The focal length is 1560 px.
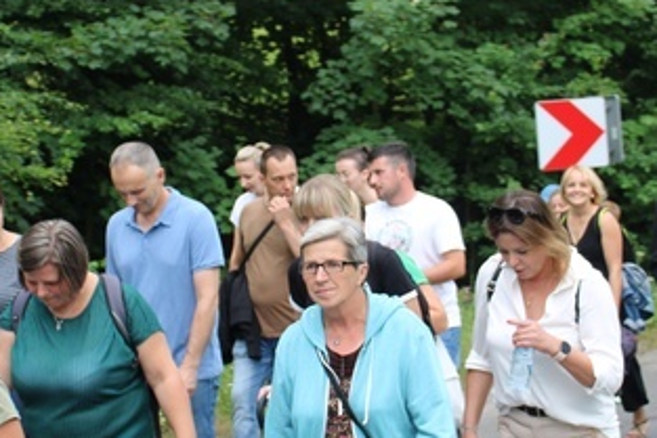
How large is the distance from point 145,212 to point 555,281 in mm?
2316

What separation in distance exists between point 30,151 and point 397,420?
1150cm

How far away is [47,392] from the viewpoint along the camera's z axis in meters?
5.04

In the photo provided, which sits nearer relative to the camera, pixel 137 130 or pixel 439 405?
pixel 439 405

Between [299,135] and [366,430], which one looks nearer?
[366,430]

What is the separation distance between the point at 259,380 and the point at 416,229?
1.10m

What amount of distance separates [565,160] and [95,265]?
5883 mm

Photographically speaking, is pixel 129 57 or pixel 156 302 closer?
pixel 156 302

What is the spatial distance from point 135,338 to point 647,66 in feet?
54.2

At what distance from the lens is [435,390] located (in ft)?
14.2

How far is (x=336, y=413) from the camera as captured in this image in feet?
14.3

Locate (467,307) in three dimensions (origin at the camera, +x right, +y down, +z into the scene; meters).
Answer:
(1.35, 0.86, 15.24)

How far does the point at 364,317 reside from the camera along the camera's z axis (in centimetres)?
447

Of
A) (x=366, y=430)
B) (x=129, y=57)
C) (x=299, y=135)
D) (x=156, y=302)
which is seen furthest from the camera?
(x=299, y=135)

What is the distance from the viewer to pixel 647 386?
11762 millimetres

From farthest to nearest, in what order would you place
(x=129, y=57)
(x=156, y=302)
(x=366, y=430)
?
(x=129, y=57) > (x=156, y=302) > (x=366, y=430)

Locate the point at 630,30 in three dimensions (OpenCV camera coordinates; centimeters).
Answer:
(389, -243, 2009)

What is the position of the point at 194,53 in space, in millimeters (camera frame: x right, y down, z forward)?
(-1525, -1882, 17654)

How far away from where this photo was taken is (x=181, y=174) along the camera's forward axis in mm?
17523

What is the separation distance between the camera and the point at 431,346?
4.44 metres

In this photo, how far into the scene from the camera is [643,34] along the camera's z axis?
20.2 metres

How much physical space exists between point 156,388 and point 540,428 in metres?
1.31

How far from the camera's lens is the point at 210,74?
1828 cm
